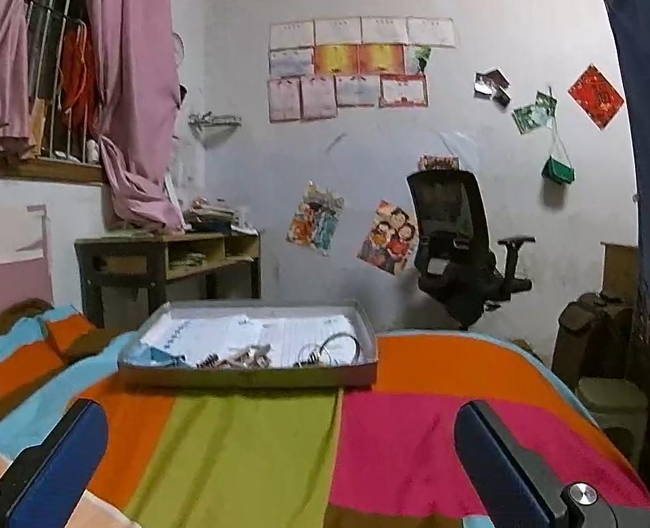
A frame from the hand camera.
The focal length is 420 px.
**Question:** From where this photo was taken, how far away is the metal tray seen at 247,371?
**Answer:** The camera is 49.1 centimeters from the metal tray seen at 247,371.

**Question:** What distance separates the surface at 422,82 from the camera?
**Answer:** Maybe 225.0 centimeters.

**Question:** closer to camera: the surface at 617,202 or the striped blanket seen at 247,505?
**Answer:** The striped blanket seen at 247,505, it seems.

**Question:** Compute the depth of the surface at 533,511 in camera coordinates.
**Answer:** It's about 6.6 centimeters away.

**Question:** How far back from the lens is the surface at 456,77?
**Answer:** I'd say 221.3 centimeters.

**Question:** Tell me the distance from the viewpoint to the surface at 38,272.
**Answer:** Looks like 115.0 centimeters.

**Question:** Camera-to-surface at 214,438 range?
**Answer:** About 42.2 centimeters from the camera.

